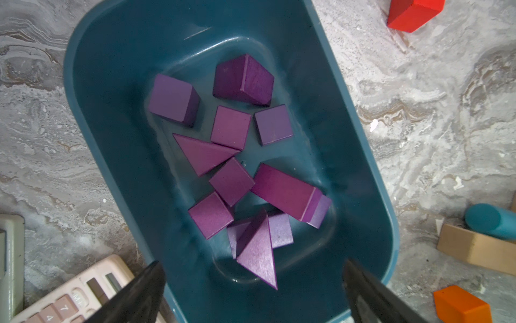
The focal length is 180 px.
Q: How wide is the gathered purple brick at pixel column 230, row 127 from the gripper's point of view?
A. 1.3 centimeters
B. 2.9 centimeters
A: B. 2.9 centimeters
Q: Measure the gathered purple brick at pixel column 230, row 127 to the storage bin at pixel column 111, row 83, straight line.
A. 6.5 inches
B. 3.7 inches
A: B. 3.7 inches
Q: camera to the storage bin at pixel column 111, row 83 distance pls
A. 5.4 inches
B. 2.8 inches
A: A. 5.4 inches
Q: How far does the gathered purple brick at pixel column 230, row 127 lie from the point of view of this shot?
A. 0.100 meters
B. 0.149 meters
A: B. 0.149 meters
